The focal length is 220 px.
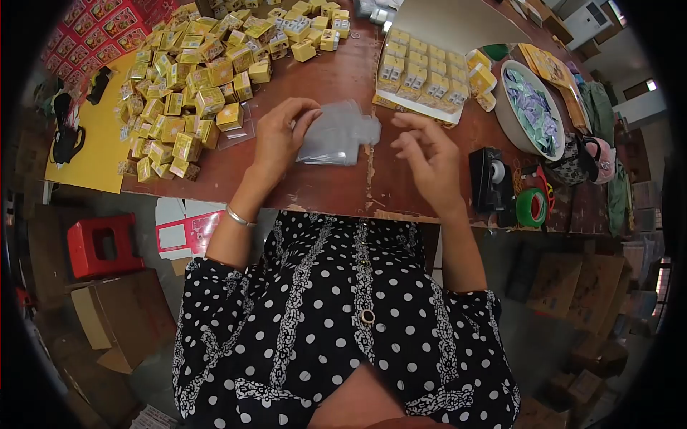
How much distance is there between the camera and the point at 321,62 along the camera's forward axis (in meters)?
0.447

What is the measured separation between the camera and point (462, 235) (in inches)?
11.51

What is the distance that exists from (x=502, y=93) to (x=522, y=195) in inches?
10.92

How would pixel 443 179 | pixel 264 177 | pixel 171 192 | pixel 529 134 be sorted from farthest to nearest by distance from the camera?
pixel 529 134 > pixel 171 192 > pixel 264 177 > pixel 443 179

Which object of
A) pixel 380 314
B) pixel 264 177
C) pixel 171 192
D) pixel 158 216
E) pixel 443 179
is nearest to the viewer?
pixel 380 314

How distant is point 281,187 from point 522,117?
0.655 meters

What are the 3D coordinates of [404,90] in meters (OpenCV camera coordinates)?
(0.139, -0.257, 0.430)

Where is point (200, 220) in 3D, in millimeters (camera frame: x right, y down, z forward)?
(-587, 59, 780)

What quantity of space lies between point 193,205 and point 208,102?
2.055 feet

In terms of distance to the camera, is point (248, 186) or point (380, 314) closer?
point (380, 314)

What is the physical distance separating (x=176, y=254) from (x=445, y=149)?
1.044 meters

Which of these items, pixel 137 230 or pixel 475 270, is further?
pixel 137 230

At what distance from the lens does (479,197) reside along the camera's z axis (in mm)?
437

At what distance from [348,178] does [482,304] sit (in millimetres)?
351

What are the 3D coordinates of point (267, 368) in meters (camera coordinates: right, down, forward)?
(-0.071, 0.154, 0.160)

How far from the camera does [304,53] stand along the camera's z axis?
1.355 ft

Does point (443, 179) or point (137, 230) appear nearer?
point (443, 179)

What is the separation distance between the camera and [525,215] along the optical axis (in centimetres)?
44.5

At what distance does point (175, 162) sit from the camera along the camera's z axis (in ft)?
1.138

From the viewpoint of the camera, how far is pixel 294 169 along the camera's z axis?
42.4cm

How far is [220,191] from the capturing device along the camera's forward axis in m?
0.407

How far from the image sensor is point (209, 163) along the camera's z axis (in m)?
0.403

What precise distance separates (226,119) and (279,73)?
0.172 meters
